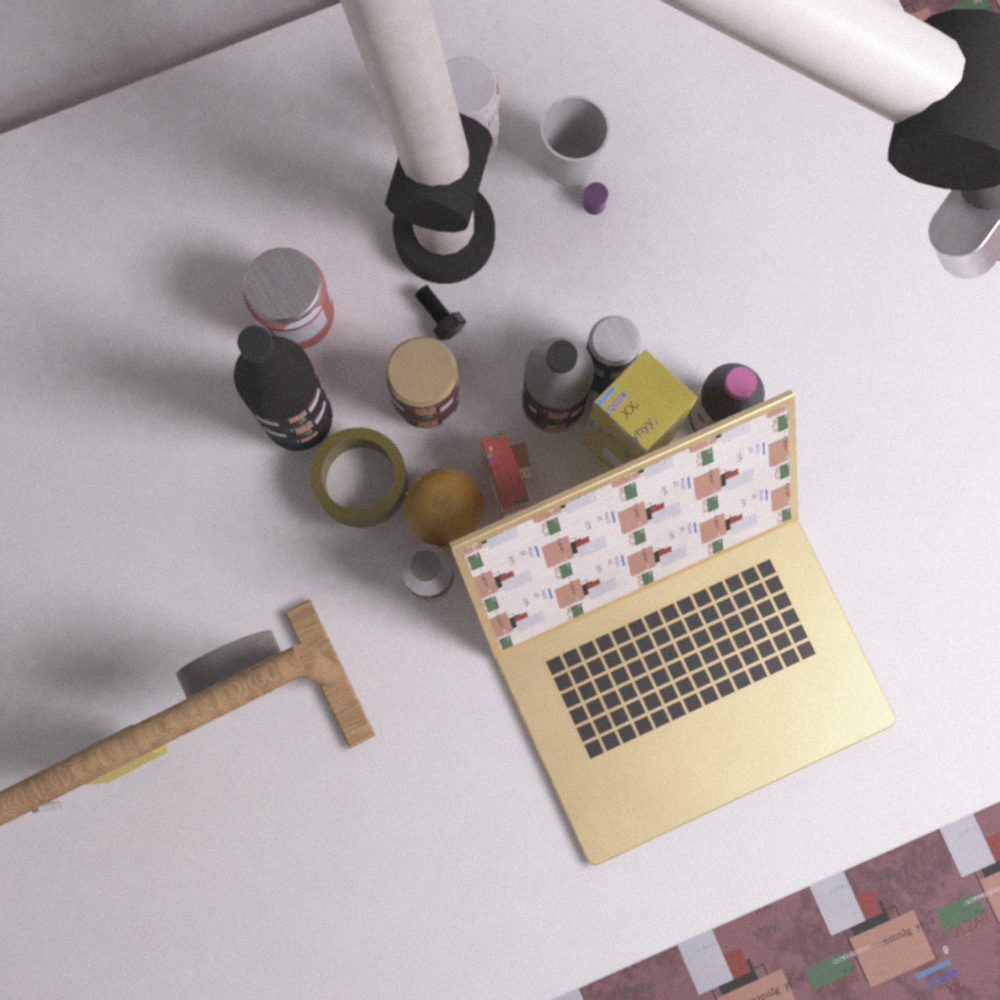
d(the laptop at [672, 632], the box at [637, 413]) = 0.3 metres
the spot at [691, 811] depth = 1.5 metres
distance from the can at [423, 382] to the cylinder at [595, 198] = 0.3 metres
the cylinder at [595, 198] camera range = 1.6 metres
